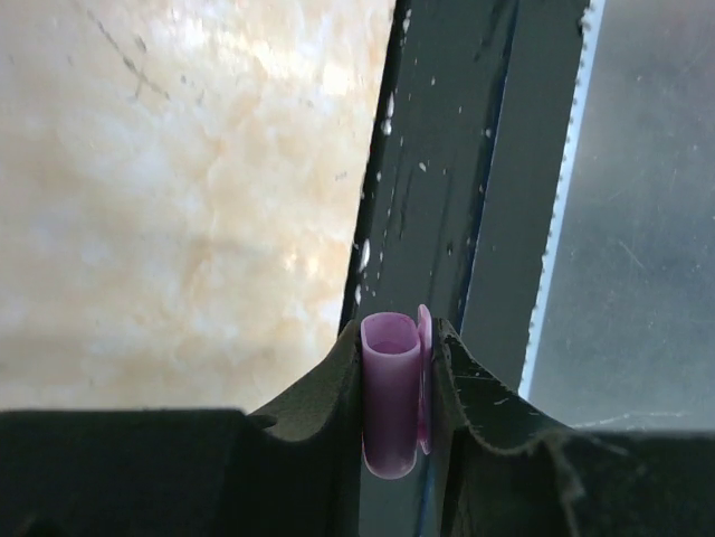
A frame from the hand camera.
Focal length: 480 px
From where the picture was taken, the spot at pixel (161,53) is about 0.173 m away.
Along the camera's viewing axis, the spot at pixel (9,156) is 0.158 m out.
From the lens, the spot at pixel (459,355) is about 0.111 m away.
